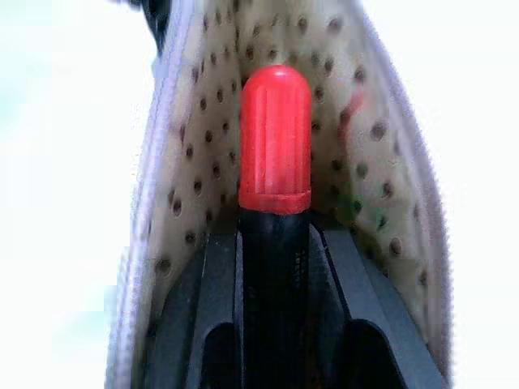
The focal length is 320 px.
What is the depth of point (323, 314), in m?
0.067
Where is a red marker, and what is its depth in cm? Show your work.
Pixel: (274, 142)
Edge pixels: (239, 227), (308, 227)
Span in pixels = 308 − 239 = 69 px
Physical span ≈ 1.7 cm
Depth = focal length × physical span / span in pixels = 320 × 1.7 / 69 = 7.9 cm
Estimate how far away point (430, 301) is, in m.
0.069
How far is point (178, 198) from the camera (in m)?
0.081
